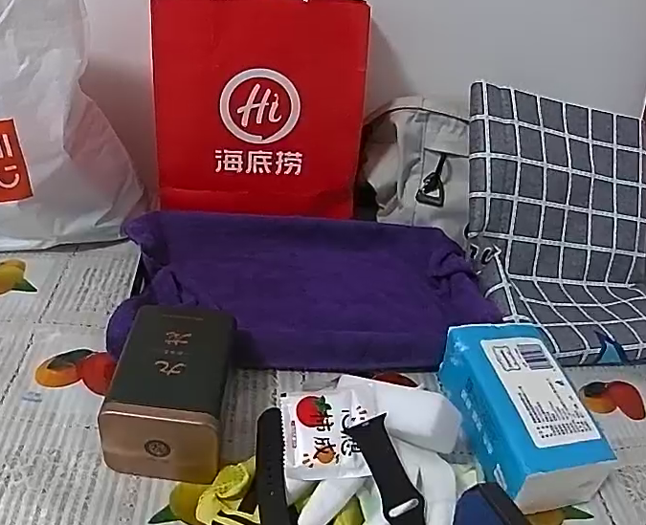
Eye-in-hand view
### What is the depth value of the spot at (343, 520)?
approx. 33.9 centimeters

### The spot at (92, 207) — depth?
approx. 59.1 centimeters

### Which is nearer to the camera, would you say: the spot at (36, 21) or the spot at (632, 199)?
the spot at (36, 21)

### If you measured from the camera, would the spot at (89, 102) or the spot at (434, 192) be closer?
the spot at (89, 102)

### Estimate the true distance between the spot at (343, 520) and the spot at (89, 102).
approx. 46.4 centimeters

### What's the distance from my viewpoint to the spot at (129, 109)?
approx. 70.5 centimeters

### Measure how far the spot at (36, 21) and the spot at (92, 207) are from each other.
approx. 21.3 centimeters

### How far apart are the spot at (632, 199) and the spot at (434, 192) in real space, point to point?
approx. 26.2 centimeters

